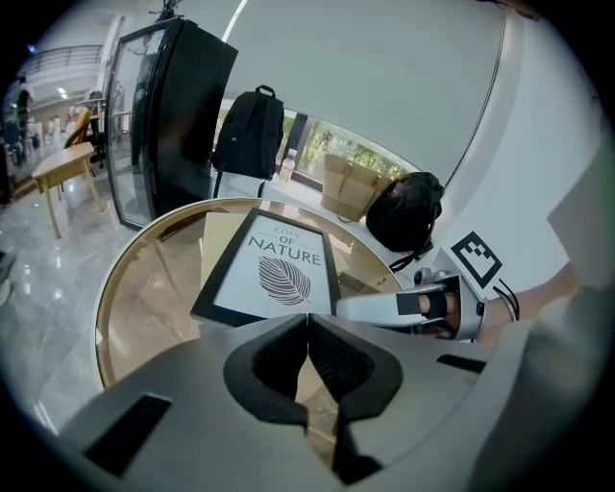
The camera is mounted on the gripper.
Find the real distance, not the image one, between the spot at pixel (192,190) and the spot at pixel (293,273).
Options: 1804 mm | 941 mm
941 mm
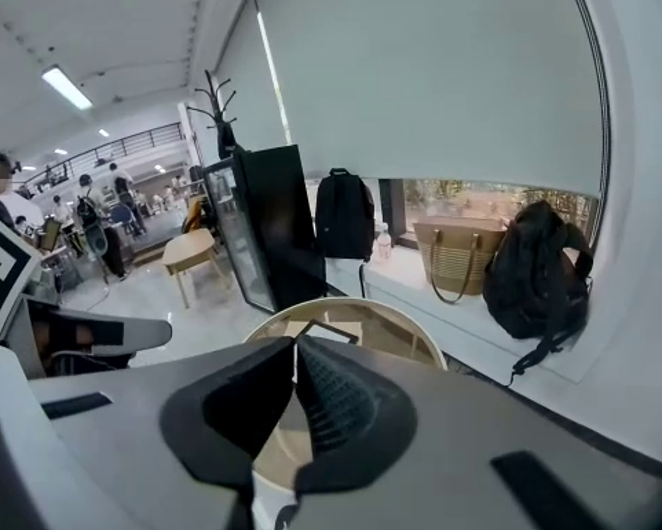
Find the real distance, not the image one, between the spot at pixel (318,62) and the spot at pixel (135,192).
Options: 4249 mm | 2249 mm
4249 mm
